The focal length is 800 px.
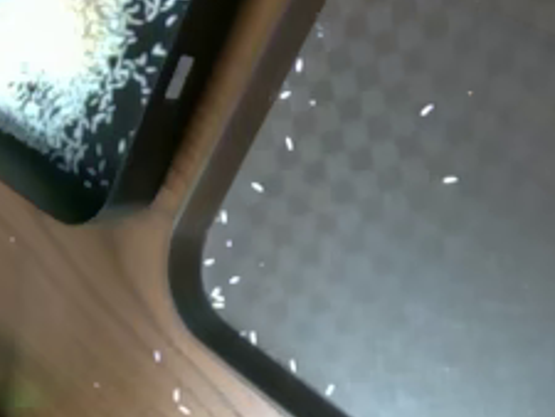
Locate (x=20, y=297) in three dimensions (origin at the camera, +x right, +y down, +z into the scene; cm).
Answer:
(-14.9, 5.4, 50.0)

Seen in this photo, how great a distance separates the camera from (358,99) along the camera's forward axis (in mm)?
388

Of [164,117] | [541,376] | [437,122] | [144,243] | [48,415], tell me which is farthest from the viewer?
[48,415]

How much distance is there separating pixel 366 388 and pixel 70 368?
0.622 feet

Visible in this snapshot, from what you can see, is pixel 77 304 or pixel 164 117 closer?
pixel 164 117

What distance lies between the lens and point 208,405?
431 mm

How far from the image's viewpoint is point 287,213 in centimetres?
40.7

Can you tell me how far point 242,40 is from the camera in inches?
16.76

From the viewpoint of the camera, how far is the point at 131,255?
1.505 ft

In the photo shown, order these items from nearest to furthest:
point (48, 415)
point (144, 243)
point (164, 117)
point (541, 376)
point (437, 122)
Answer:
point (541, 376) < point (437, 122) < point (164, 117) < point (144, 243) < point (48, 415)

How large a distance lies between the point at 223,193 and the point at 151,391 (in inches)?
4.67

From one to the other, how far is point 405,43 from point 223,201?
12.4 cm

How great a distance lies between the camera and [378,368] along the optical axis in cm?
37.9

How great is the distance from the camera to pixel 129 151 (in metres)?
0.415

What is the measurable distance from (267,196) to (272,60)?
0.219 feet

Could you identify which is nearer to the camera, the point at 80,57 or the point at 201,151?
the point at 201,151

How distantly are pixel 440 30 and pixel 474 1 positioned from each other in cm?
2.0

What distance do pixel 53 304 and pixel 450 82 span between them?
26.7cm

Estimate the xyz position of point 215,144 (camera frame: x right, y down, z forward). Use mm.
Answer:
(-29, -32, 424)

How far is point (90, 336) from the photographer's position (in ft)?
1.553

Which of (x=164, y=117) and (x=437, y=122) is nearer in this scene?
(x=437, y=122)

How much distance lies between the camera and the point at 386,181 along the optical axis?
380mm

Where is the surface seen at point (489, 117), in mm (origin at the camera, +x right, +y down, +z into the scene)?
(96, -41, 355)
